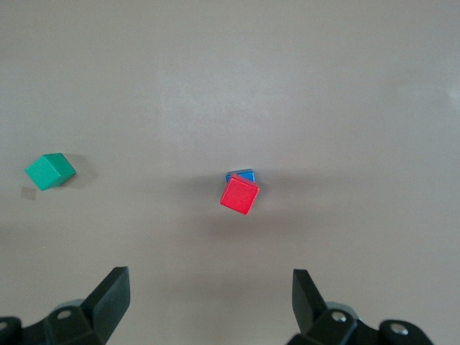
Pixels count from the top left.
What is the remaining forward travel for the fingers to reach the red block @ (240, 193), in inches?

Still 11.2 in.

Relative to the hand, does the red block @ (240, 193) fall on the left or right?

Hmm, right.

